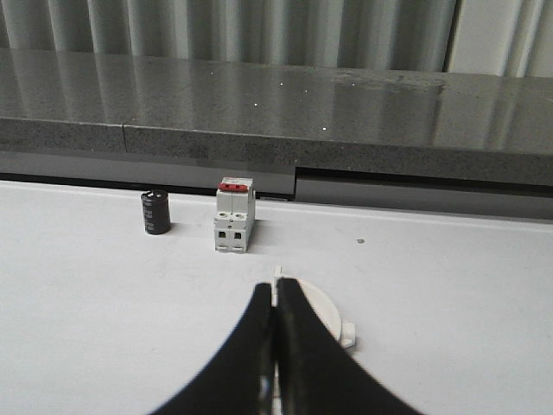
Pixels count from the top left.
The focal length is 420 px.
the cylinder left-right relation to gripper - Left
the cylinder along-axis offset from the gripper tips - 36.1cm
